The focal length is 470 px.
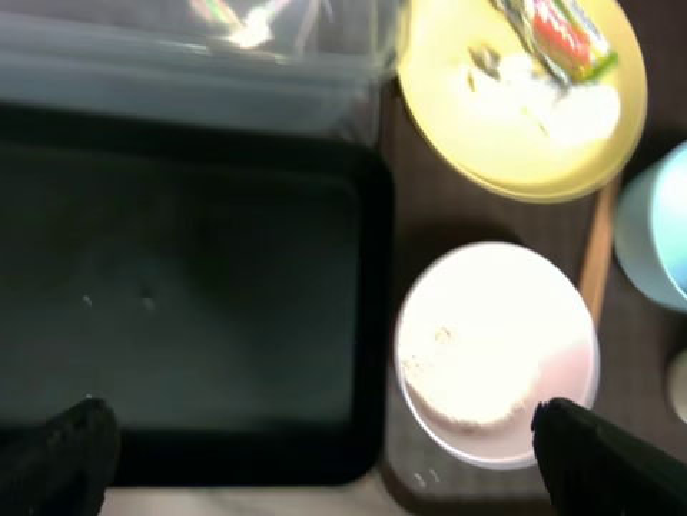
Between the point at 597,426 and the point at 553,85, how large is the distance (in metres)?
0.318

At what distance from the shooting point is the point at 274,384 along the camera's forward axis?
27.3 cm

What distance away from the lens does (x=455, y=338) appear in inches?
11.70

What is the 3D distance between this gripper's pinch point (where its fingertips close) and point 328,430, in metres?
0.195

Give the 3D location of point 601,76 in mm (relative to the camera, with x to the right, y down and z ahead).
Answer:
(188, -132, 344)

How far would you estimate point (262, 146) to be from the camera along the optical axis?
26.4 centimetres

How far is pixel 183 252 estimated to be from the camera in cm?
27.1

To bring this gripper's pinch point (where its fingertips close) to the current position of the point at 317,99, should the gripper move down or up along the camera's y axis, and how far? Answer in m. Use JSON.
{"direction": "up", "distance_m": 0.122}

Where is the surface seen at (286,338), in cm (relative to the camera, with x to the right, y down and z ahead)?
(-3.4, 4.8, 27.8)

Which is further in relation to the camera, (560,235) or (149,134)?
(560,235)

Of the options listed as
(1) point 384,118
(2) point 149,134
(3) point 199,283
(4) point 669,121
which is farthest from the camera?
(4) point 669,121

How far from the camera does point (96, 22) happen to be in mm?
276

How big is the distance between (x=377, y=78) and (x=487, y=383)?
0.653ft

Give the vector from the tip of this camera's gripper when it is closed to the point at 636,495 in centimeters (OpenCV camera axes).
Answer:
(4.8, 0.1, -2.6)

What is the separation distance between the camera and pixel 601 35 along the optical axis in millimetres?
341

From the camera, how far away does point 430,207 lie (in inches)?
12.18

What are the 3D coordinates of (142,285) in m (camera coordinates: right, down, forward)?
(-0.117, 0.016, 0.264)

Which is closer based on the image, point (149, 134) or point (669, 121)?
point (149, 134)

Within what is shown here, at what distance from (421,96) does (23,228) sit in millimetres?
257

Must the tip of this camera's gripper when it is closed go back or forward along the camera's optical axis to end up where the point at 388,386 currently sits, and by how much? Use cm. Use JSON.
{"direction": "forward", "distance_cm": 16.7}

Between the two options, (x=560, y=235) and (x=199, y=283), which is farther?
(x=560, y=235)

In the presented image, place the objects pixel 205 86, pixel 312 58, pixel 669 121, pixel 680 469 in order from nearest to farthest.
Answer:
1. pixel 680 469
2. pixel 312 58
3. pixel 205 86
4. pixel 669 121

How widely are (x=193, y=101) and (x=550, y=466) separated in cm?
23.0

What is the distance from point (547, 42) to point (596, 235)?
5.60 inches

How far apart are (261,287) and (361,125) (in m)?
0.122

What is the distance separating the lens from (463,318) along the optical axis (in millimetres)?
299

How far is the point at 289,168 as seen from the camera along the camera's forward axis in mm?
284
